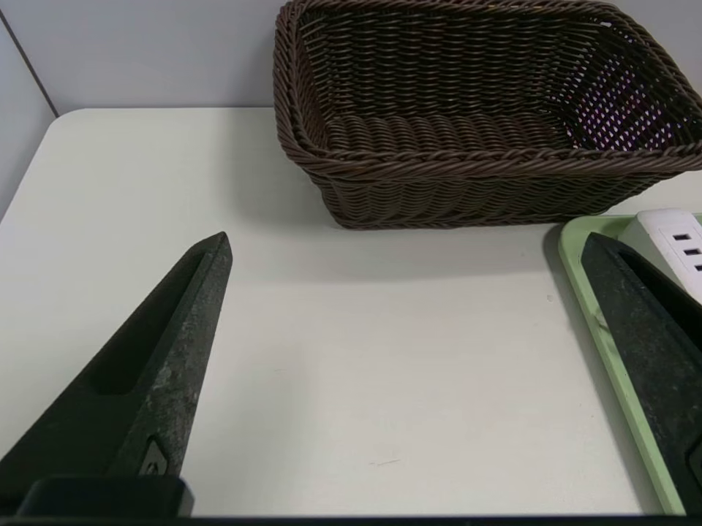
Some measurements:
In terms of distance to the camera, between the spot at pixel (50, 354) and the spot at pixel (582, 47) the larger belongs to the spot at pixel (582, 47).
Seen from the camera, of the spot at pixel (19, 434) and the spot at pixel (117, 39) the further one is the spot at pixel (117, 39).
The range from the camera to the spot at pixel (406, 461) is two hundred seventy-one millimetres.
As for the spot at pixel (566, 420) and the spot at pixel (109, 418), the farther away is the spot at pixel (566, 420).
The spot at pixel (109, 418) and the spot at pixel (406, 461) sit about two hundred thirty-three millimetres from each other.
